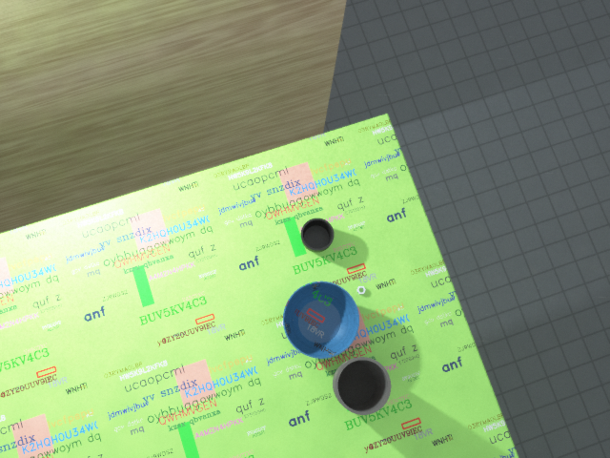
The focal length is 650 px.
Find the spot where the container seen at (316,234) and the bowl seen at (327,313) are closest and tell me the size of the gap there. 41mm
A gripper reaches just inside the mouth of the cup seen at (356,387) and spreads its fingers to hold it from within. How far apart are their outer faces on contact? 56mm
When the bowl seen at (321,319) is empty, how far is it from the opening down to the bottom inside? 38mm
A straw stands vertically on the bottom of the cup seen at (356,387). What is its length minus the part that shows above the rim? 78mm
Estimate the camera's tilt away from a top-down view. 12 deg
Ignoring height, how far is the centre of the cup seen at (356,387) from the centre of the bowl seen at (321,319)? 87mm
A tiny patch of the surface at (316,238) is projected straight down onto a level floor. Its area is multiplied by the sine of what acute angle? 90 deg
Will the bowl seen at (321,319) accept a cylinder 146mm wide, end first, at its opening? Nope
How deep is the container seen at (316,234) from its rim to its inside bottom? 26mm
